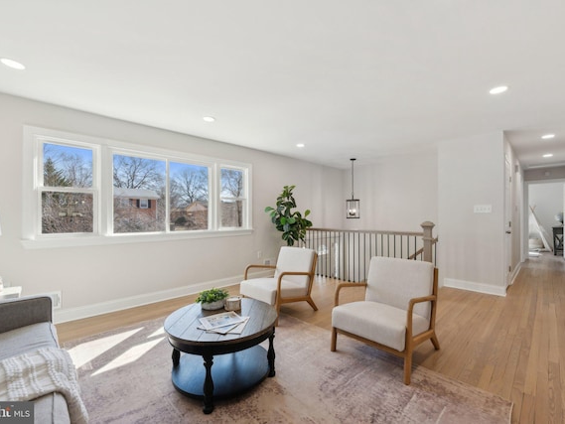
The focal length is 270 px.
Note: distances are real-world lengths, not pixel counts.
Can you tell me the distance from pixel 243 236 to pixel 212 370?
3.05 metres

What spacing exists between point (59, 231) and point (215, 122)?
7.56 ft

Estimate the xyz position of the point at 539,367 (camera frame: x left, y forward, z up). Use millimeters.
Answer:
(-2068, 2208, -1255)

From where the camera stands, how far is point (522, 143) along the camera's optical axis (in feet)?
15.6

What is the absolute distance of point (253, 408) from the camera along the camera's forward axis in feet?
5.83

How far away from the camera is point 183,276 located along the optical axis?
13.9 feet

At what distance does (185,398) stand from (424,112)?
3779mm

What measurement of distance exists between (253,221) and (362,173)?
3377 millimetres

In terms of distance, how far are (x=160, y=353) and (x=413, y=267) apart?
7.91 ft

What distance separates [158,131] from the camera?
4.01 meters

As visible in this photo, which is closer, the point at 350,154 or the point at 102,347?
the point at 102,347

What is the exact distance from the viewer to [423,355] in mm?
2414

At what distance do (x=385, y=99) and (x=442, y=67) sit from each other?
28.3 inches

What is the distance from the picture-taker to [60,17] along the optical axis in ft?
5.75

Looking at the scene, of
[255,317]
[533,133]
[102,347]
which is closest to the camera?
[255,317]

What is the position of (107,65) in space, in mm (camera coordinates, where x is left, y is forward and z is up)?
(1463, 2301, 1229)

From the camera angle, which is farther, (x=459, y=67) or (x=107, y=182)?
(x=107, y=182)

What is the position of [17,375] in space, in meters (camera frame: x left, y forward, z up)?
(1.20, 1.24, -0.74)

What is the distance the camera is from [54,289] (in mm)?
3132

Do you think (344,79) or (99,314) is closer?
(344,79)

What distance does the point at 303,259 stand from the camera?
11.7ft

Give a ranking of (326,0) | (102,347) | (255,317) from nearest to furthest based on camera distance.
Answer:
(326,0)
(255,317)
(102,347)

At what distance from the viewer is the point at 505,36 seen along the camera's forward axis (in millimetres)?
1910
